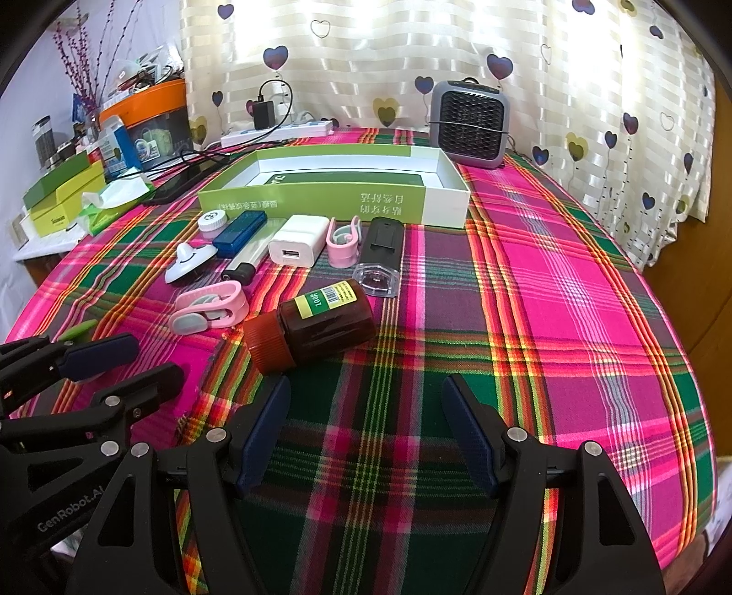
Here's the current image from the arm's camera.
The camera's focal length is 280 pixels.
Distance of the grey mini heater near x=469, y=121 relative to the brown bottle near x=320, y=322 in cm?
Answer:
Around 37.1 centimetres
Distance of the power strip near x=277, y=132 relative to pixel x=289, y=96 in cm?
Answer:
Around 13.5 centimetres
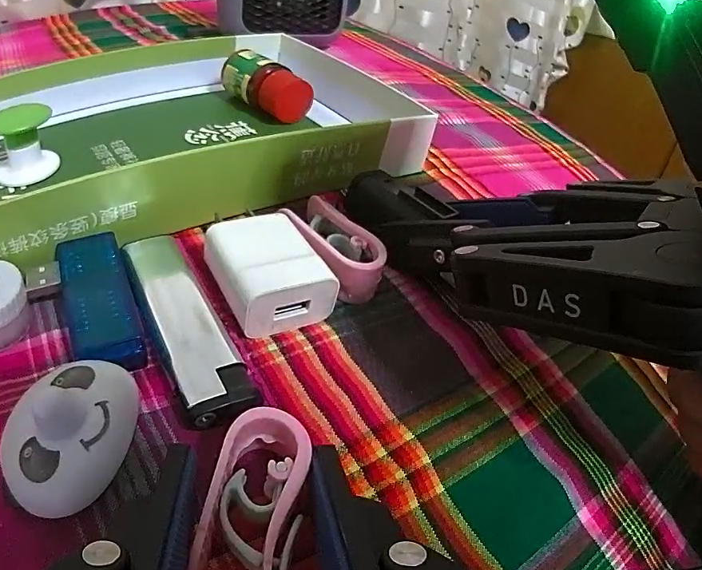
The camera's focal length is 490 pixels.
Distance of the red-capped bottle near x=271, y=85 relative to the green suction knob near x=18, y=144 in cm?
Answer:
Around 13.6 centimetres
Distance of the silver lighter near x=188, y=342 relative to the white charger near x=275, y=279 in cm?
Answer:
Around 3.2 centimetres
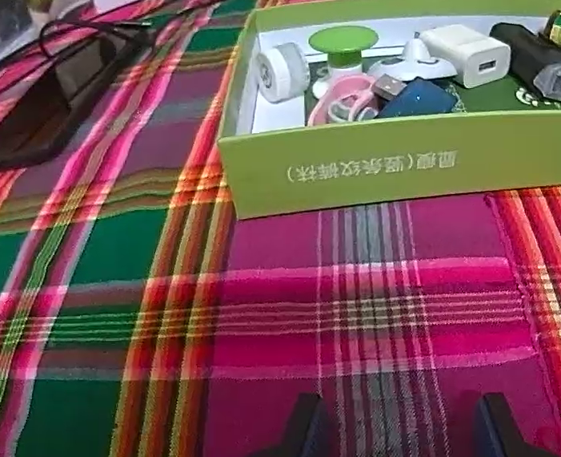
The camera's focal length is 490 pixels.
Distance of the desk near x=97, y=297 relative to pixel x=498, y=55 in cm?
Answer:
Around 21.6 centimetres
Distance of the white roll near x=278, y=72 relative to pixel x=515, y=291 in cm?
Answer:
Around 14.7 centimetres
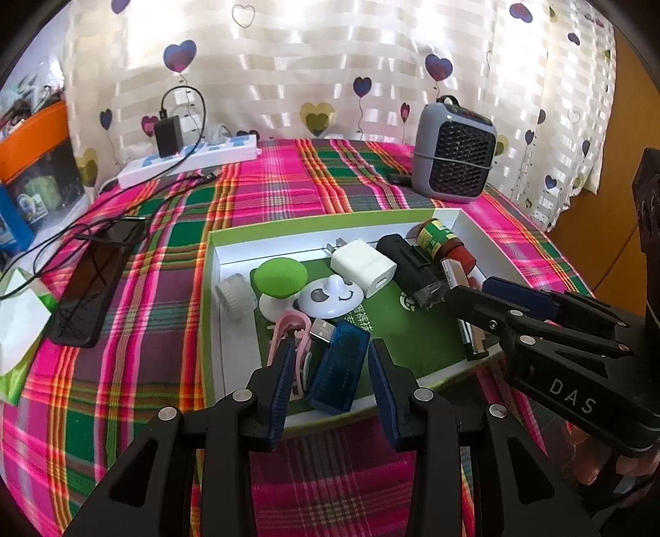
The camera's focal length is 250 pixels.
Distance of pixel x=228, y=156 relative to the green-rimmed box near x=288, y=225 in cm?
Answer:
Around 24.7 centimetres
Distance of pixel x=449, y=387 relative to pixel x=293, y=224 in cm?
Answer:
Around 16.2 centimetres
